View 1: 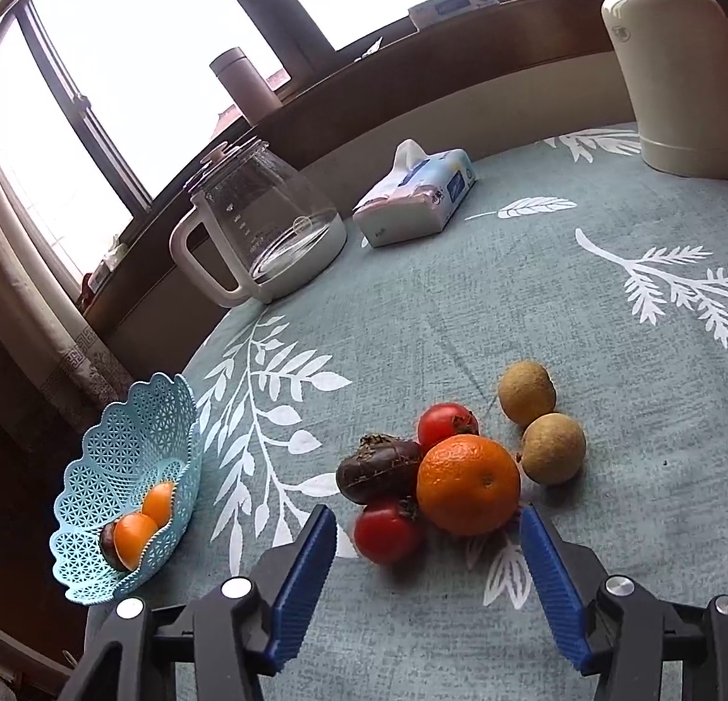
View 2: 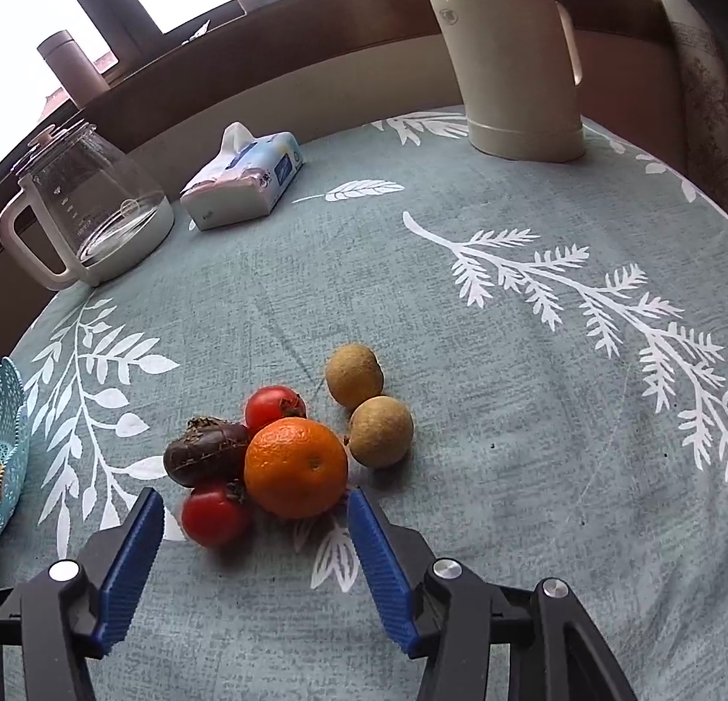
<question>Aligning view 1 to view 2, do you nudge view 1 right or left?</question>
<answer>Left.</answer>
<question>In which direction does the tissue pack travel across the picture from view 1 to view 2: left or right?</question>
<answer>Left.</answer>
